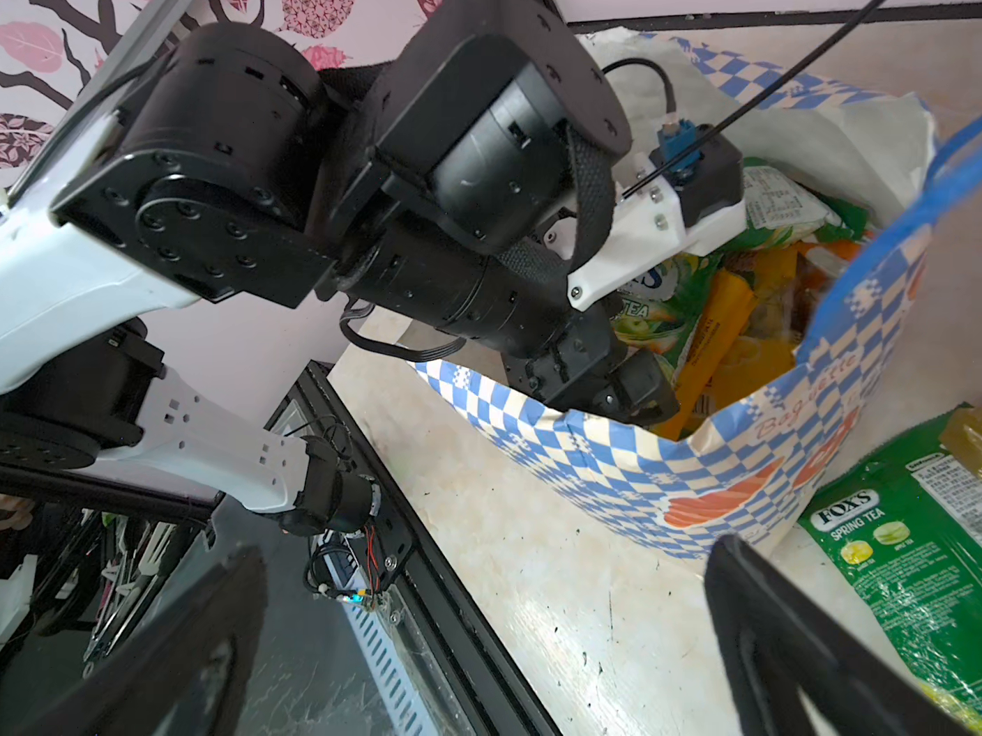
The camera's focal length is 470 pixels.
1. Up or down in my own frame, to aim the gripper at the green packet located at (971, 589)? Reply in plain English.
The gripper should go down.
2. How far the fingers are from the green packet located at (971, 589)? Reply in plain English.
approx 34.3 cm
